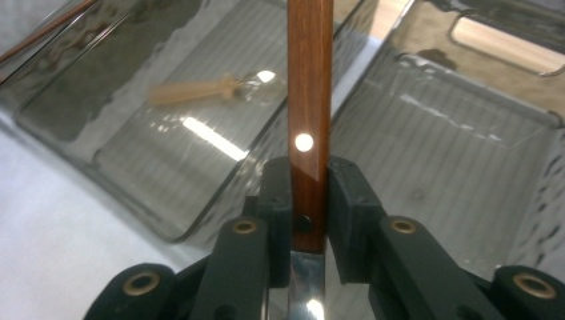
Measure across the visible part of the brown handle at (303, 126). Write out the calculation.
Physical span ≈ 1.2 cm
Edge pixels: (288, 126), (328, 126)
Span in the image = 328 − 288 = 40 px
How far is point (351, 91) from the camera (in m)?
0.268
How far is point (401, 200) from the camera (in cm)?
23.0
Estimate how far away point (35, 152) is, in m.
0.271
